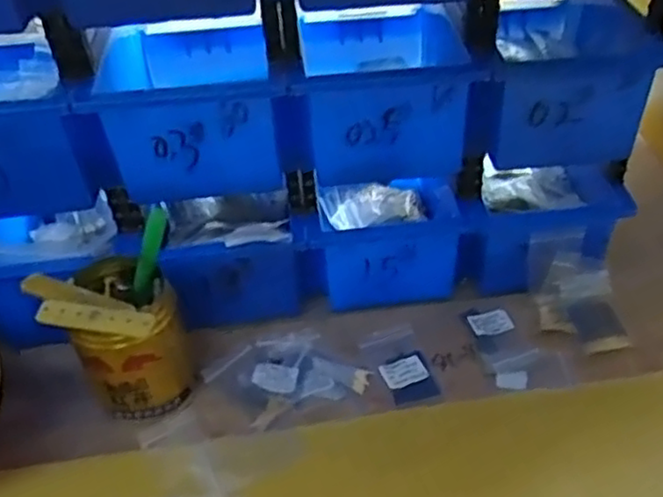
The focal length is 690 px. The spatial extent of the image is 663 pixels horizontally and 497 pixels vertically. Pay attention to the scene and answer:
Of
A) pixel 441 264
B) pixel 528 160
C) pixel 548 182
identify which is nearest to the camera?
pixel 528 160

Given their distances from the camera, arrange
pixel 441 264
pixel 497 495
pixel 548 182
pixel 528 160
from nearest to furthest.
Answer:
pixel 497 495
pixel 528 160
pixel 441 264
pixel 548 182

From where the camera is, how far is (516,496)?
0.396 m

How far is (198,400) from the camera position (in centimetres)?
45.8

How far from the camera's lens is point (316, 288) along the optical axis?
0.506m

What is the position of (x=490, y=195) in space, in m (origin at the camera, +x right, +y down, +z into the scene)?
(0.123, -0.041, 0.525)

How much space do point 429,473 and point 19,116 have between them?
305mm

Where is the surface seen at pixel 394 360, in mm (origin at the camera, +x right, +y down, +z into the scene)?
(44, 77, 471)

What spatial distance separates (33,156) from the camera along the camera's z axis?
0.410 metres

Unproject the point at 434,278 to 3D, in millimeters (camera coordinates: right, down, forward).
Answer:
(75, 22, 498)

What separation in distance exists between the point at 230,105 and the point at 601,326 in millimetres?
297

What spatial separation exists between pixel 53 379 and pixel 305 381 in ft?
0.540

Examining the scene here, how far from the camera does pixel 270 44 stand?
0.401 meters

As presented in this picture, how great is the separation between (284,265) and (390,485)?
16.5 cm

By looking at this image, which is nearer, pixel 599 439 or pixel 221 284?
pixel 599 439

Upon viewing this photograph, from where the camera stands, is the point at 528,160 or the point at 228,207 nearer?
the point at 528,160

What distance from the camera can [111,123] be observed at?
399 mm

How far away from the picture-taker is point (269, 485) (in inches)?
15.64

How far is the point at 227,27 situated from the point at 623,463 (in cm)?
41.0

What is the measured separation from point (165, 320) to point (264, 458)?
3.98 inches

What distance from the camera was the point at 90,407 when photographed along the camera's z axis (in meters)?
0.467

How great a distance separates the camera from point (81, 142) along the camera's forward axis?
40.7 cm

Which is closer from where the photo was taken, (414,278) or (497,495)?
(497,495)
